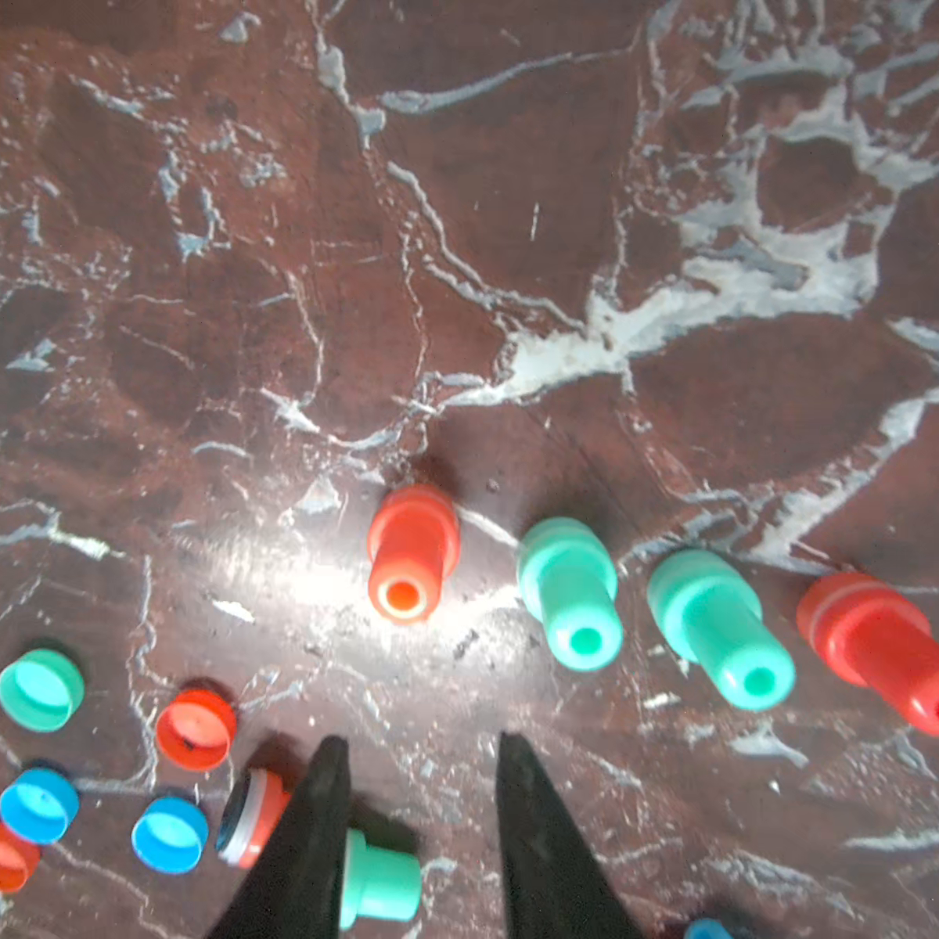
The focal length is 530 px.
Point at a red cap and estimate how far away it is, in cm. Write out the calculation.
Location: (863, 624)
Endpoints: (872, 688), (923, 614)
Apparent size = √((923 - 872)² + (688 - 614)²) = 90 px
Real size ≈ 2.4 cm
Distance from the camera = focal length · real size / apparent size = 530 · 2.4 / 90 = 14.1 cm
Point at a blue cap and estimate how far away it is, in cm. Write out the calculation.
Location: (169, 836)
Endpoints: (154, 869), (187, 802)
Apparent size = √((187 - 154)² + (869 - 802)²) = 75 px
Real size ≈ 2.9 cm
Distance from the camera = focal length · real size / apparent size = 530 · 2.9 / 75 = 20.5 cm
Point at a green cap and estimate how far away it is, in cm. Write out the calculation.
Location: (38, 689)
Endpoints: (11, 719), (71, 660)
Apparent size = √((71 - 11)² + (719 - 660)²) = 84 px
Real size ≈ 3.0 cm
Distance from the camera = focal length · real size / apparent size = 530 · 3.0 / 84 = 18.9 cm
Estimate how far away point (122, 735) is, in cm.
19.6
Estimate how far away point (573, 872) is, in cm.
6.5
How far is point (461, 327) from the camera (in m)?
0.145
